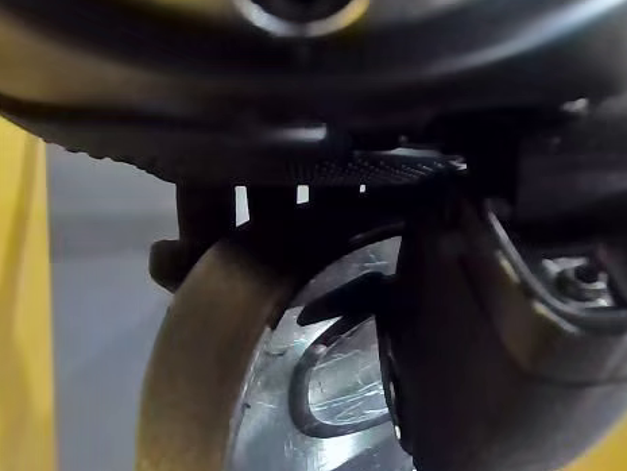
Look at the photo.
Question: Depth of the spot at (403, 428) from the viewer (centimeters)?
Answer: Approximately 8.4 centimetres

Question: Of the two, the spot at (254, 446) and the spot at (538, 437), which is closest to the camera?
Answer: The spot at (538, 437)

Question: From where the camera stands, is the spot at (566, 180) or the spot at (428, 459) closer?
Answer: The spot at (566, 180)

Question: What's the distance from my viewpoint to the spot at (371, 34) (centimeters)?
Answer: Approximately 4.7 centimetres

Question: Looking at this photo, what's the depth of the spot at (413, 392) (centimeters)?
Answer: Approximately 7.8 centimetres

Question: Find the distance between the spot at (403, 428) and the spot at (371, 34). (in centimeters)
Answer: Approximately 7.4 centimetres

